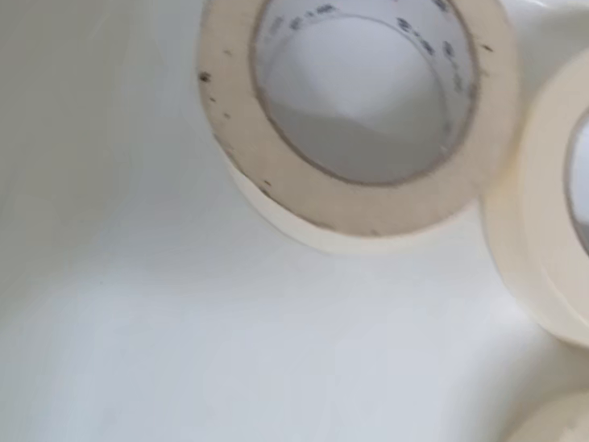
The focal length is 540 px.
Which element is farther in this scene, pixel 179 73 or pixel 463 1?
pixel 179 73

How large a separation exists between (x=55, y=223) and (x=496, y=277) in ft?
0.53

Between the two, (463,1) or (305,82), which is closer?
(463,1)

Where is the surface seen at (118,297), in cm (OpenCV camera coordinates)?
(-6.1, 2.7, 21.1)

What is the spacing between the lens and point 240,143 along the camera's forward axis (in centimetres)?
18.6

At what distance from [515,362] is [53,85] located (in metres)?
0.19

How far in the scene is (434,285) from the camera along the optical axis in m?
0.21

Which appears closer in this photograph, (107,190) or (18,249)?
(18,249)

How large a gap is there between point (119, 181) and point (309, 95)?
7.8 centimetres

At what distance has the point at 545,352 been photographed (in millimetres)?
208

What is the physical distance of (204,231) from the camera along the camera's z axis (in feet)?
0.71

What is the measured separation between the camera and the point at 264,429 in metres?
0.20

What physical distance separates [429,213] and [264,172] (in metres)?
0.06

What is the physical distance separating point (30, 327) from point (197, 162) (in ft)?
0.25

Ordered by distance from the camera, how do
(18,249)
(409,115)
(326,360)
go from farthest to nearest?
(409,115), (326,360), (18,249)

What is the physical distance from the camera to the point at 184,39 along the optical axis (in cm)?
22.9

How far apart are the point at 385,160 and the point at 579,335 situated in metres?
0.10

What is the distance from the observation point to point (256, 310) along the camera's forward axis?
21.1 centimetres

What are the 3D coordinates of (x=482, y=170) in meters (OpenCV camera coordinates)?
(0.067, -0.017, 0.185)

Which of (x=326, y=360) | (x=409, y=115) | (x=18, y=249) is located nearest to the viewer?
(x=18, y=249)

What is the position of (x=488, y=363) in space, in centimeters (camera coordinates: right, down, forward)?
(8.0, 5.4, 20.7)

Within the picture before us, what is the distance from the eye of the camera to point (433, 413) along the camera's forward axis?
20.3cm

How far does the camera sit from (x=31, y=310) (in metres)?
0.19
